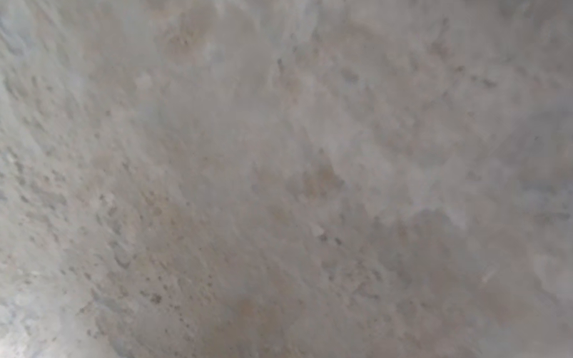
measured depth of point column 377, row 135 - 4 inches
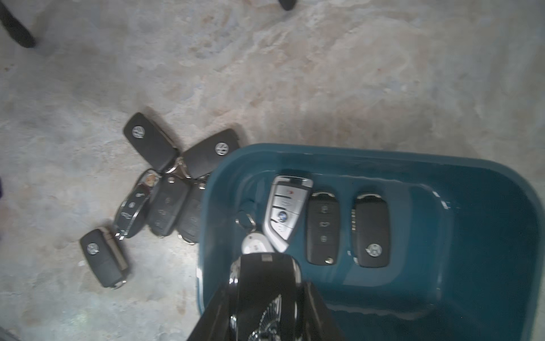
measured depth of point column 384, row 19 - 8 inches
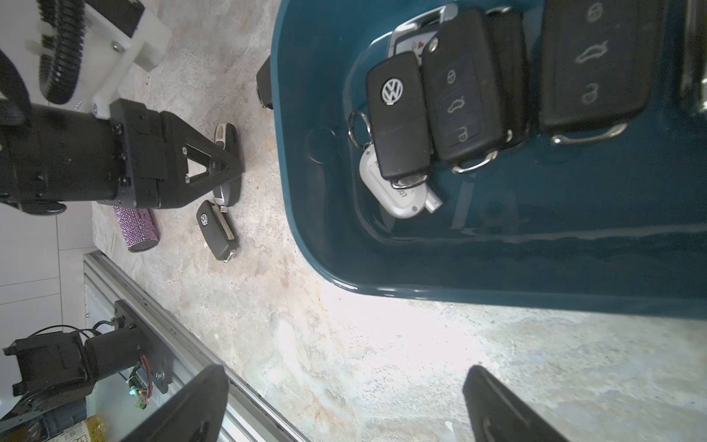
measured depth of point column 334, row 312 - 9 inches
